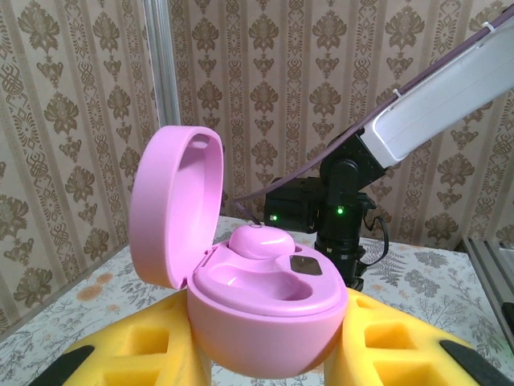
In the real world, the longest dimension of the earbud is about 0.02 m.
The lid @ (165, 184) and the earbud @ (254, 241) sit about 0.03 m from each other.
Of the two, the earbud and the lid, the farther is the earbud.
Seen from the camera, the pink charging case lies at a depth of 0.09 m.
